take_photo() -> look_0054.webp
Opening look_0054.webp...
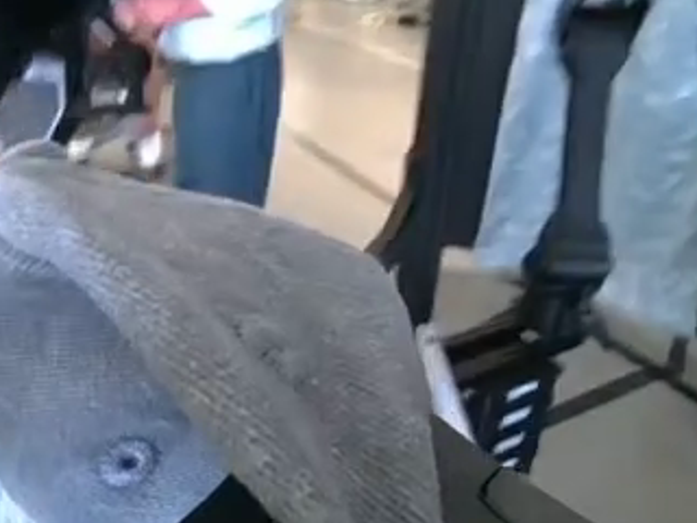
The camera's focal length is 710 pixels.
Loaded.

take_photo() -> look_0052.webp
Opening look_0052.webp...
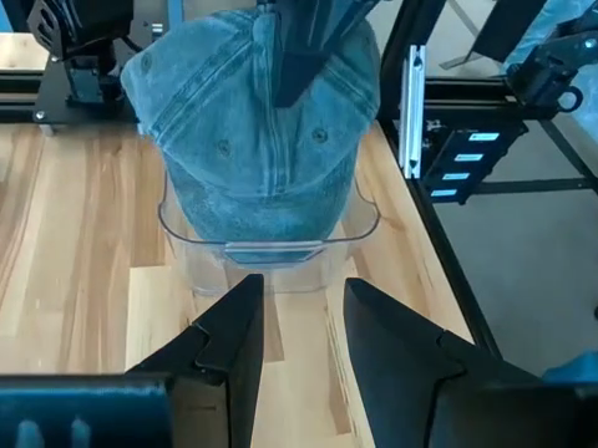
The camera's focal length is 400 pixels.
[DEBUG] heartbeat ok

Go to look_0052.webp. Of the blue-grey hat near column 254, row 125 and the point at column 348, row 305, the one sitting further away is the blue-grey hat near column 254, row 125.
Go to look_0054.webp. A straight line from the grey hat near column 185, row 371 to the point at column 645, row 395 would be 2.39 meters long.
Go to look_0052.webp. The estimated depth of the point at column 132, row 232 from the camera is 0.40 meters.
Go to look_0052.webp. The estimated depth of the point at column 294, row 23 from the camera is 0.18 meters.
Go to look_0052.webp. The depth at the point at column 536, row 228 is 1.70 meters.
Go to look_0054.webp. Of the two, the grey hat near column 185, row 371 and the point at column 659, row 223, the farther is the point at column 659, row 223.
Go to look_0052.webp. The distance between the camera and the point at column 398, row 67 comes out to 0.49 meters.
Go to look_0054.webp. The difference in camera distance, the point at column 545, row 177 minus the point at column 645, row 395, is 0.39 meters.
